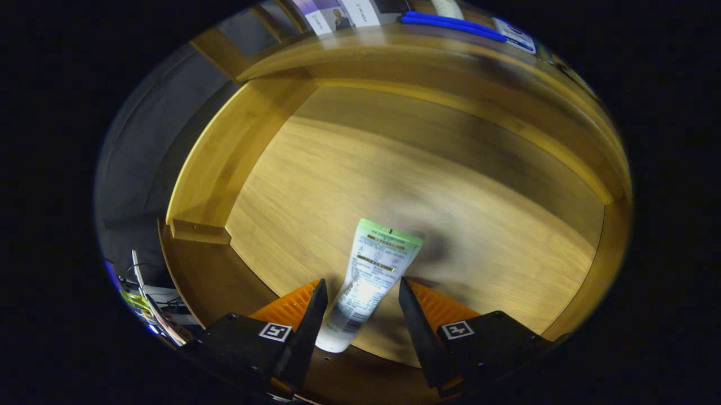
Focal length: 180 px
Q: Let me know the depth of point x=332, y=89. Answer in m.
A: Approximately 0.218 meters.
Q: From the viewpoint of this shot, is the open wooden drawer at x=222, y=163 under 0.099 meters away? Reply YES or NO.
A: NO
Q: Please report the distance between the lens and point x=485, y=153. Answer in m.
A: Its depth is about 0.143 meters.
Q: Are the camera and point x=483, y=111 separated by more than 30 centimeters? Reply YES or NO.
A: NO
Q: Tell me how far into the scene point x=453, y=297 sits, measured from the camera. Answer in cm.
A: 12.6 centimeters or so.
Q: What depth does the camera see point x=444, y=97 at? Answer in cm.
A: Around 15.1 centimeters.
